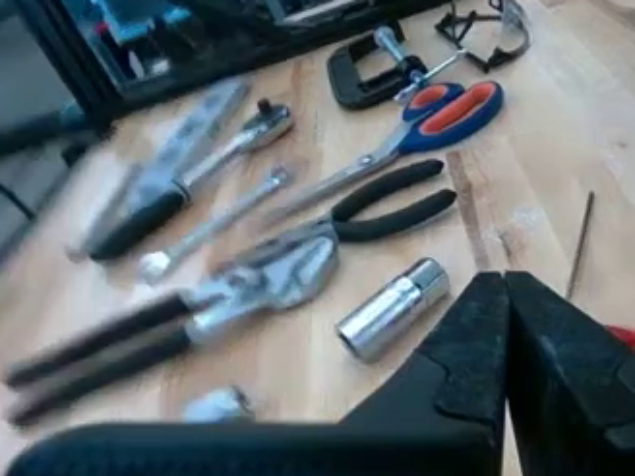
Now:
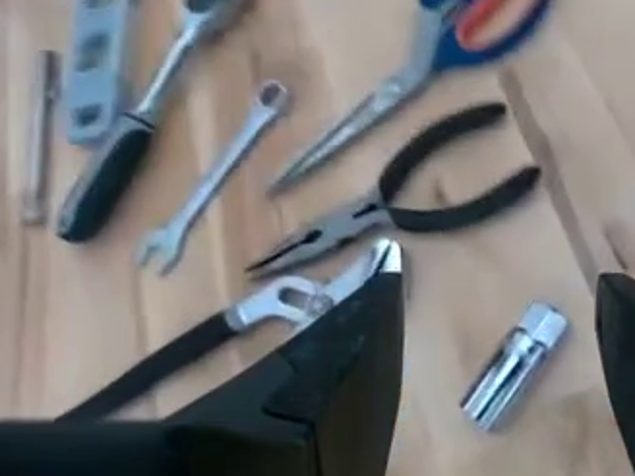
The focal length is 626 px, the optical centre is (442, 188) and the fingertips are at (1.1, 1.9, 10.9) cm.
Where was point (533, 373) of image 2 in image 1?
[407, 312]
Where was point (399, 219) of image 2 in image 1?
[341, 231]
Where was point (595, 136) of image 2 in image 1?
[508, 181]
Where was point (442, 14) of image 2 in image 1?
[414, 122]
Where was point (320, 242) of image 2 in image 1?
[273, 247]
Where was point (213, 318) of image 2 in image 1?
[172, 297]
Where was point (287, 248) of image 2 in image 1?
[247, 253]
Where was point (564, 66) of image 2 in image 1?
[496, 146]
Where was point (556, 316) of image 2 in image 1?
[436, 266]
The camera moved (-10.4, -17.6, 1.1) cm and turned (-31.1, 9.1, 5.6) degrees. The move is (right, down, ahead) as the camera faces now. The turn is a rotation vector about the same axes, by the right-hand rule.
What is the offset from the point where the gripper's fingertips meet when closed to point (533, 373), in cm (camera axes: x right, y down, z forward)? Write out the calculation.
Match in image 1: (407, 312)
Lens distortion: small
Corrected for the turn = (407, 312) rotated by (31.1, -9.1, -5.6) degrees = (295, -31)
Parallax in y = -31 - 373 = -404 px
Pixels from centre = -31 - 188 = -219 px
Depth = (focal length · move down - pixels from centre · move ahead) / parallax = (626 · (-17.6) - (-219) · 1.1) / (-404) = (-11017.6 - (-240.9)) / (-404) = -10776.7 / (-404) = 26.7 cm
Right of the camera = (x - centre x) · depth / focal length = (533 - 442) · 26.7 / 626 = 3.9 cm
Down from the camera = (y - centre y) · depth / focal length = (373 - 188) · 26.7 / 626 = 7.9 cm
From the fingertips = (right, down, depth) - fingertips = (3.9, 7.9, 26.7) - (1.1, 1.9, 10.9) = (2.8, 6.0, 15.8) cm
Would the fingertips close on that exact spot? no
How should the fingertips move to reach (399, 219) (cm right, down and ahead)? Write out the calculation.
Match in image 1: (341, 231)
Lens distortion: small
Corrected for the turn = (341, 231) rotated by (31.1, -9.1, -5.6) degrees = (201, -122)
Parallax in y = -122 - 219 = -341 px
Pixels from centre = -122 - 188 = -310 px
Depth = (focal length · move down - pixels from centre · move ahead) / parallax = (626 · (-17.6) - (-310) · 1.1) / (-341) = (-11017.6 - (-341)) / (-341) = -10676.6 / (-341) = 31.3 cm
Right of the camera = (x - centre x) · depth / focal length = (399 - 442) · 31.3 / 626 = -2.2 cm
Down from the camera = (y - centre y) · depth / focal length = (219 - 188) · 31.3 / 626 = 1.6 cm
From the fingertips = (right, down, depth) - fingertips = (-2.2, 1.6, 31.3) - (1.1, 1.9, 10.9) = (-3.3, -0.3, 20.4) cm
Would the fingertips close on that exact spot? no
